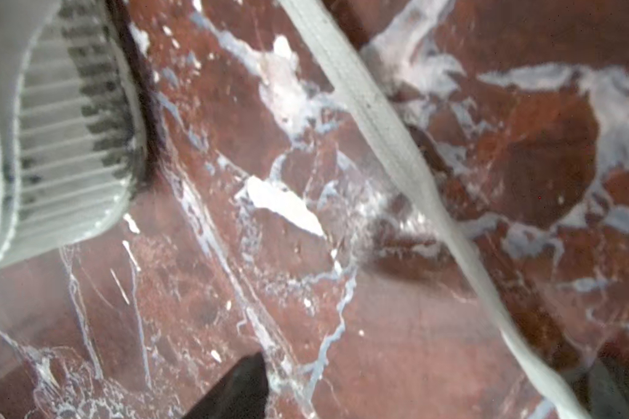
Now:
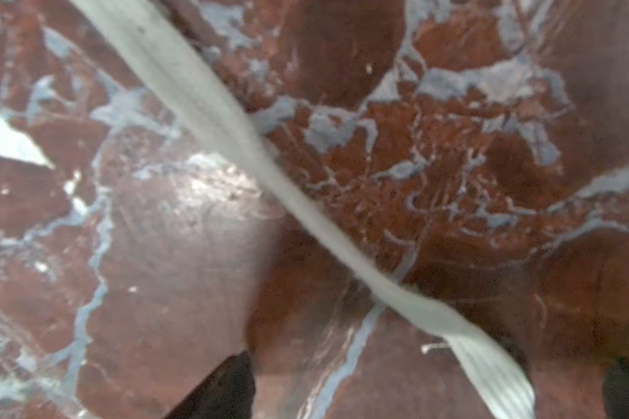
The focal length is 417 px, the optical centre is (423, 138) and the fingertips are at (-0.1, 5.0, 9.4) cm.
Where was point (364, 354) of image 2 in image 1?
out of view
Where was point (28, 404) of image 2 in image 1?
[281, 396]
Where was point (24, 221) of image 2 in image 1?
[303, 270]
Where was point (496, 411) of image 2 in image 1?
out of view
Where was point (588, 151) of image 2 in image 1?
out of view
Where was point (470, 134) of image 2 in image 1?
out of view
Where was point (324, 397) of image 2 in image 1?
out of view
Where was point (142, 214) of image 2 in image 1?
[376, 280]
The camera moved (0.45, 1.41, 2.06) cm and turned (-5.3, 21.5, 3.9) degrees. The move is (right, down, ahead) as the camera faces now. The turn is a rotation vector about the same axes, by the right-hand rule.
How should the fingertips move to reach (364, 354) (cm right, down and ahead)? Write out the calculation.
In image 1: out of view, so can't triangulate
Estimated depth ≈ 9.9 cm
Right of the camera ≈ -1.4 cm
Down from the camera ≈ 4.8 cm
Offset = (right, down, depth) - fingertips = (-1.4, 4.8, 9.9) - (-0.1, 5.0, 9.4) = (-1.3, -0.2, 0.5) cm
Between the fingers? maybe
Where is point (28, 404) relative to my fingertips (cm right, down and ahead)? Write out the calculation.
In image 1: (281, 396)
Lens distortion: small
With the camera's turn undone = (281, 396) rotated by (5.3, -21.5, -3.9) degrees = (108, 410)
Parallax in x = 108 - 28 = 80 px
Pixels from centre = 108 - 423 = -315 px
Depth = (focal length * move right - pixels from centre * move ahead) / parallax = (417 * 0.45 - (-315) * 2.06) / 80 = (187.65 - (-648.9)) / 80 = 836.55 / 80 = 10.5 cm
Right of the camera ≈ -10.0 cm
Down from the camera ≈ 6.3 cm
Offset = (right, down, depth) - fingertips = (-10.0, 6.3, 10.5) - (-0.1, 5.0, 9.4) = (-9.9, 1.3, 1.1) cm
Between the fingers? no
